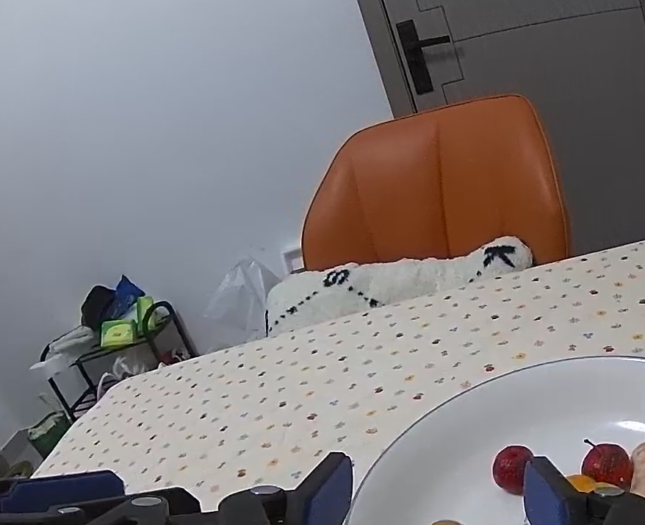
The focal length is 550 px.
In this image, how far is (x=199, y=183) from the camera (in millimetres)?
1865

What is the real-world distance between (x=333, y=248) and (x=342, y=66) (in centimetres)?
93.6

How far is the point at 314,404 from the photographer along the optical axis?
1.405ft

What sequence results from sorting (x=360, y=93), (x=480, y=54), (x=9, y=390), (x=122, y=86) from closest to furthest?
(x=480, y=54) < (x=360, y=93) < (x=122, y=86) < (x=9, y=390)

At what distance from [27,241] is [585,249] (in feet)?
7.103

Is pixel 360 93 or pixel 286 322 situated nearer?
pixel 286 322

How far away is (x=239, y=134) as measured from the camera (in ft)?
5.845

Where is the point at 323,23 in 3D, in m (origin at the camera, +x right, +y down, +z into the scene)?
(-0.025, -0.748, 1.610)

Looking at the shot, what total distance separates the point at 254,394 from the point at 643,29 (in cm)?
160.2

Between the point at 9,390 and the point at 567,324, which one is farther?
the point at 9,390

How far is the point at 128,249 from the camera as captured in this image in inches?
78.93

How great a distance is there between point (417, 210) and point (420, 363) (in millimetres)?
484

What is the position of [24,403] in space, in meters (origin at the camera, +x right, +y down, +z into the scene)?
(-1.546, 0.636, 2.427)

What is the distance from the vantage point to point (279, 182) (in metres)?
1.812

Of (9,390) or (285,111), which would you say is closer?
(285,111)

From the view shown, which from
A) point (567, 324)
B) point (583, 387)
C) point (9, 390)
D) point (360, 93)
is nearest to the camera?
point (583, 387)

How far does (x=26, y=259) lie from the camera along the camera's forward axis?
2.128 metres

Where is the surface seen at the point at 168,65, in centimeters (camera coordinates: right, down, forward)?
(-54.6, -67.5, 174.8)

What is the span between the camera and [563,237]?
0.639 metres

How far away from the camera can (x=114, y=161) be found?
1.899 meters

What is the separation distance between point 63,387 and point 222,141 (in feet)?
4.068

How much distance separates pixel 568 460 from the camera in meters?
0.250

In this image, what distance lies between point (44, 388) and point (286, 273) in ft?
3.901
